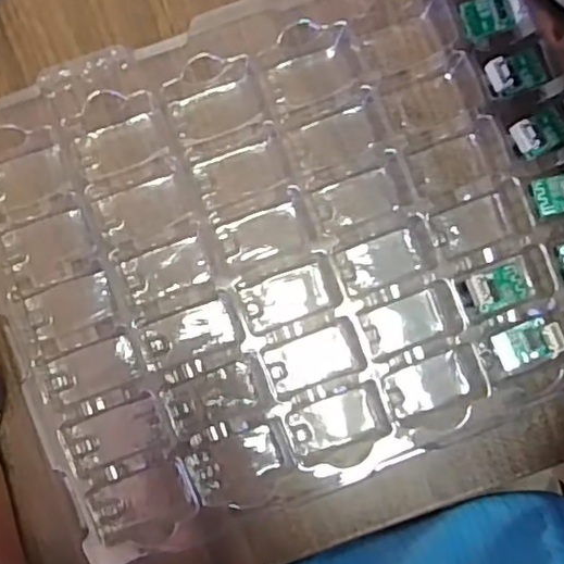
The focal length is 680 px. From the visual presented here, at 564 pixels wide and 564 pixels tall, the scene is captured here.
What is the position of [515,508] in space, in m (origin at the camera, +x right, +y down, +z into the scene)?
(0.104, 0.102, 0.301)

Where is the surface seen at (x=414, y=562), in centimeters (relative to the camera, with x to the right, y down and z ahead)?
(5.3, 11.2, 26.4)

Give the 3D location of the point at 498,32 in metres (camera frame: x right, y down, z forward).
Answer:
(0.097, -0.111, 0.324)

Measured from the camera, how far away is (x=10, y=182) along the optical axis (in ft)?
0.98

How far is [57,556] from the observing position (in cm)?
28.3

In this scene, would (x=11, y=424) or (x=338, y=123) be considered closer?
(x=11, y=424)

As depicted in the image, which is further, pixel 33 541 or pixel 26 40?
pixel 26 40

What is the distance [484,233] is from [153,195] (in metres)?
0.15

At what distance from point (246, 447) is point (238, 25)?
0.19 metres

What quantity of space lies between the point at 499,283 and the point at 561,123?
0.262ft

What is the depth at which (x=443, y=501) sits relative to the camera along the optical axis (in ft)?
1.00

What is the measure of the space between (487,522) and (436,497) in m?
0.02

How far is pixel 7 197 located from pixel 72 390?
0.09 metres

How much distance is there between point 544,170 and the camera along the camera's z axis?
0.32m

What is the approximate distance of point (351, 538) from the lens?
0.978 feet

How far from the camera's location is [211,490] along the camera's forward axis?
290 mm

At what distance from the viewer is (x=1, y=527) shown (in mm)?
261

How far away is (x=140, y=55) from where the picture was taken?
30.8cm

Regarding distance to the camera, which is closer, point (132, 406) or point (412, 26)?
point (132, 406)

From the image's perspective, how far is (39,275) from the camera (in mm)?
297

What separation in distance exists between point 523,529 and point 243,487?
121 millimetres
